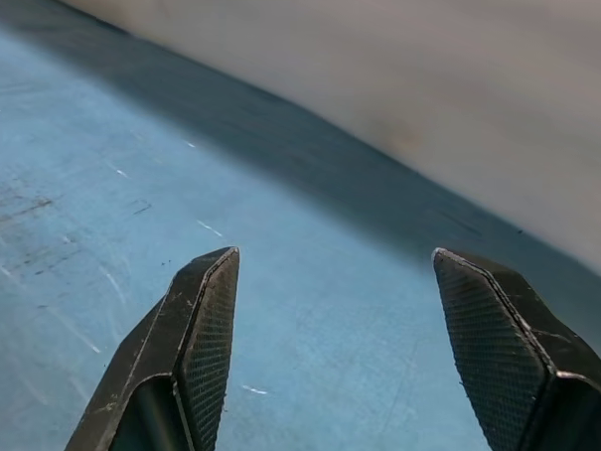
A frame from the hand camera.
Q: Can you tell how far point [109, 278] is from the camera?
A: The z-distance from the camera to point [109, 278] is 0.241 m.
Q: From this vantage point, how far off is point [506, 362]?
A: Point [506, 362] has a depth from the camera of 0.071 m.
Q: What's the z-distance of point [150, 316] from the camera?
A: Looking through the camera, point [150, 316] is about 0.070 m away.
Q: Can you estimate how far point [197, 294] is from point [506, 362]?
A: Taking depth into account, point [506, 362] and point [197, 294] are 0.058 m apart.
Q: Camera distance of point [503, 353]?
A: The distance from the camera to point [503, 353] is 0.072 m.
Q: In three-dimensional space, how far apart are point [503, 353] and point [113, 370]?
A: The actual distance between point [503, 353] and point [113, 370] is close to 0.068 m.
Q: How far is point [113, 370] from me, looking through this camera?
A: The picture puts point [113, 370] at a depth of 0.062 m.
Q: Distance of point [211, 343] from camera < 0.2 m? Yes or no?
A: yes
